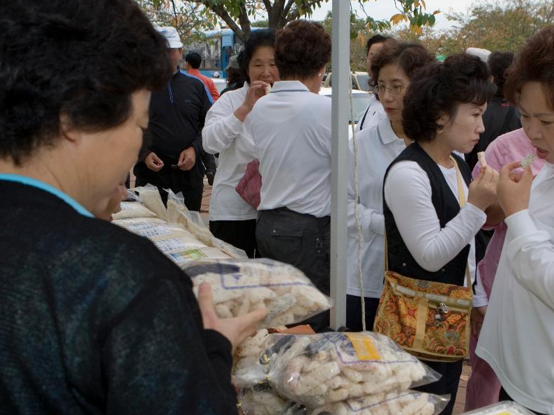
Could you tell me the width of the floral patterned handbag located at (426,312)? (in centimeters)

Something like 24.0 cm.

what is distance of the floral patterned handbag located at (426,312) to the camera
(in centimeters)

171.3 cm from the camera.

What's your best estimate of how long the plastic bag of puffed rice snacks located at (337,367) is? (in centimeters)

That's around 38.7 cm.

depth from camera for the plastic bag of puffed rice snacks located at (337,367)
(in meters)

Maybe 1.238 m.

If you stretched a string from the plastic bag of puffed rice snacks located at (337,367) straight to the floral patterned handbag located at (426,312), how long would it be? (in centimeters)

Around 53.6 cm.

